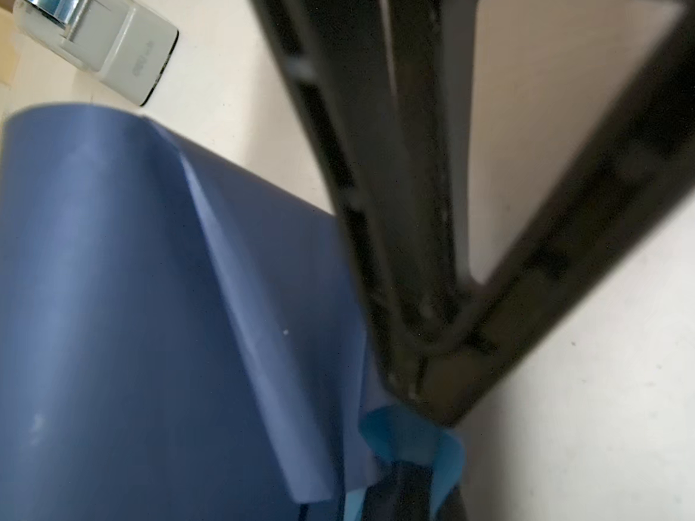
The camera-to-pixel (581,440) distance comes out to 3.4 in.
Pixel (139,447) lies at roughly 3.0 in from the camera.
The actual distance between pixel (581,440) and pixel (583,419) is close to 0.2 in.
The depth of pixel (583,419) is 3.5 in.
